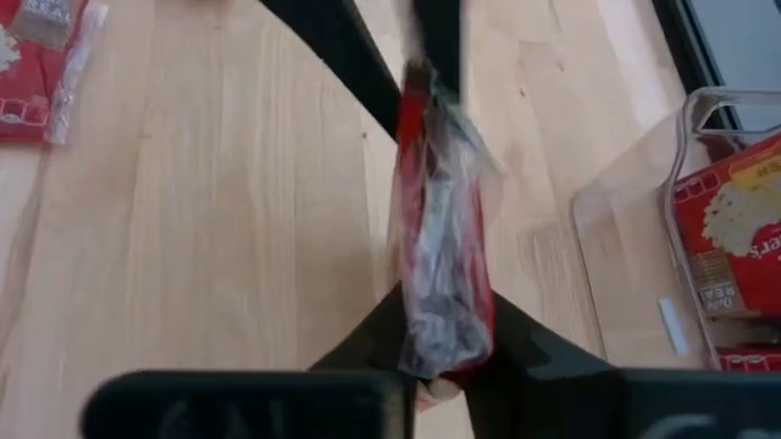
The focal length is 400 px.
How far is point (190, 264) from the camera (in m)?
0.224
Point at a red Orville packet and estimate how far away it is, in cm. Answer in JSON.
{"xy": [31, 77], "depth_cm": 22.6}
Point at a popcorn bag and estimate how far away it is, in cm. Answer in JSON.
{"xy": [443, 162], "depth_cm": 8.0}
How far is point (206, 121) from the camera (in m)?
0.253
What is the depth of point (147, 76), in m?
0.254
